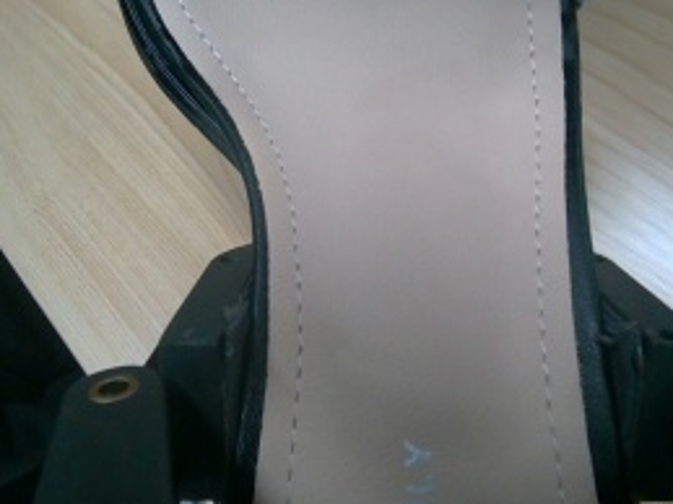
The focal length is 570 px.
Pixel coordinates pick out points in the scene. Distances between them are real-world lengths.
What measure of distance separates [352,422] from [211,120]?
5.1 centimetres

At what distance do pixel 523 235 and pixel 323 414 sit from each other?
38 millimetres

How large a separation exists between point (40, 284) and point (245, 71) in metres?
0.187

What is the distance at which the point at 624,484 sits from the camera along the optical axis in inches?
2.77

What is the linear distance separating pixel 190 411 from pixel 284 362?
14 mm

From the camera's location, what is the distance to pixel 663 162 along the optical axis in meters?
0.153

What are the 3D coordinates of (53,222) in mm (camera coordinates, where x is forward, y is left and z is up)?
(239, 118, 12)

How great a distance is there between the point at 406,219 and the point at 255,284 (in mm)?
24

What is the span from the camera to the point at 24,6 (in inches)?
10.96

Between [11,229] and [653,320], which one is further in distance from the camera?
[11,229]

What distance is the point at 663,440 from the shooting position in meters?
0.073

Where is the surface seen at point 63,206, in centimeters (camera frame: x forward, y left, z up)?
(23.9, 11.4, 1.9)

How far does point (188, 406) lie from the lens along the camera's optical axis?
0.244ft

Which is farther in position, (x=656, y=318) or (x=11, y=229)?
(x=11, y=229)

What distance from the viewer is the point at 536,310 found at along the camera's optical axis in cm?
7.8

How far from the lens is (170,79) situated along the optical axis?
0.092 m

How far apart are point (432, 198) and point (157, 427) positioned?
0.048m

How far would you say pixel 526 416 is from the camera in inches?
2.90

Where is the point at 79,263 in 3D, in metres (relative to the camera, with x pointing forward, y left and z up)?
(0.228, 0.102, -0.005)

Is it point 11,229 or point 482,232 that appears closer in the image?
point 482,232

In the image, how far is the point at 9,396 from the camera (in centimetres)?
26.7
